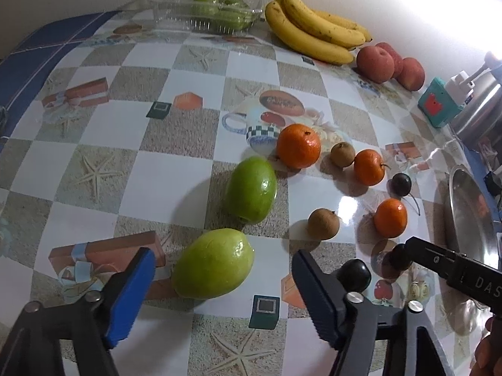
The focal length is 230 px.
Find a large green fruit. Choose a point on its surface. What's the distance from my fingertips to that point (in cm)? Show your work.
Where the fingertips would meet: at (221, 248), depth ≈ 13.1 cm
Large green fruit: at (218, 260), depth ≈ 12.4 cm
Forward = object depth - fingertip depth = 12.4 - 13.1 = -0.7 cm
Right of the fingertips ≈ -0.1 cm
Down from the fingertips ≈ 0.5 cm
Distance = √(forward² + right² + down²) = √((-0.7)² + (-0.1)² + 0.5²) = 0.9 cm
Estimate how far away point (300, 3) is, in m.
0.264
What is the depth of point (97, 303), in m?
0.064
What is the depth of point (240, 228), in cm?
17.1
